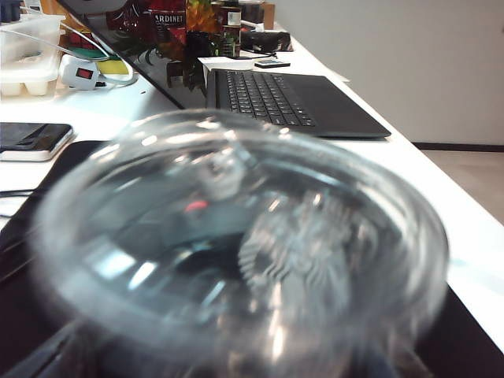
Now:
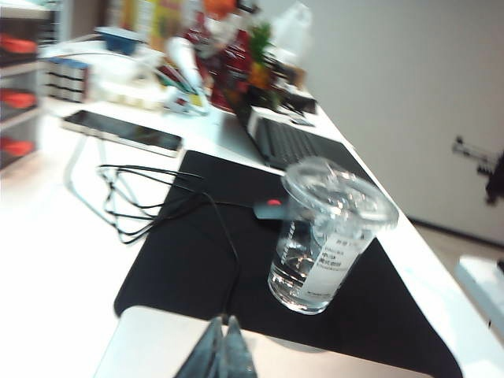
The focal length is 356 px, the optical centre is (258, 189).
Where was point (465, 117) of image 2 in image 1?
[471, 17]
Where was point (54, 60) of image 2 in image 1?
out of view
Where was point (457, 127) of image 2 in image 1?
[465, 30]
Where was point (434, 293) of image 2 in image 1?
out of view
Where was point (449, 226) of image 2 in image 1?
[475, 143]
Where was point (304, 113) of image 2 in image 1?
[276, 53]
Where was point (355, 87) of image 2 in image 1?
[340, 13]
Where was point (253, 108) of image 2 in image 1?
[200, 60]
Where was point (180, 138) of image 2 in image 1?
[69, 127]
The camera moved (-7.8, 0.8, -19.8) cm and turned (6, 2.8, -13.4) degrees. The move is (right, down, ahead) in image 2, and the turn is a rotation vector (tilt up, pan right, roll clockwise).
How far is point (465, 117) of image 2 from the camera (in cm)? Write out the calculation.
In image 1: (471, 17)
Lens distortion: small
With the camera's turn undone = (471, 17) rotated by (-6, -2.8, 13.4) degrees = (468, 112)
Shift in y = 112 - 117 = -5 px, too small to triangulate
Depth ≈ 257.4 cm
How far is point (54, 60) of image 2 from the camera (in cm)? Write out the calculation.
In image 1: out of view, so can't triangulate
Depth ≈ 57.3 cm
